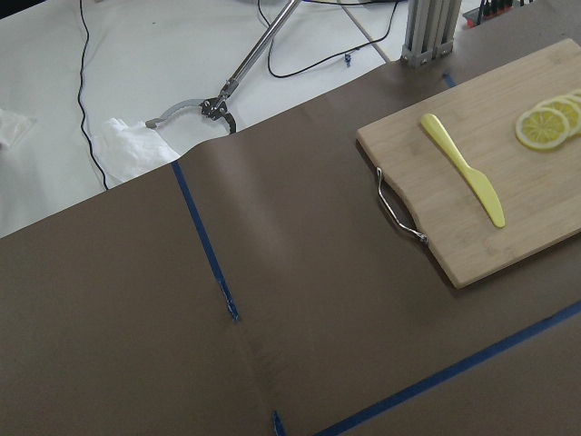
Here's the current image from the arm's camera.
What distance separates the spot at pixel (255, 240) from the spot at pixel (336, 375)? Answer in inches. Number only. 7.3
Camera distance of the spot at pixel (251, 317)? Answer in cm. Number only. 48.7
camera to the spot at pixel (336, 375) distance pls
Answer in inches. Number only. 17.6
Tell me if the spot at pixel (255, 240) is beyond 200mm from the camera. yes
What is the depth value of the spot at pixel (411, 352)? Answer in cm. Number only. 44.5
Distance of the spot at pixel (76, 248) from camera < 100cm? yes
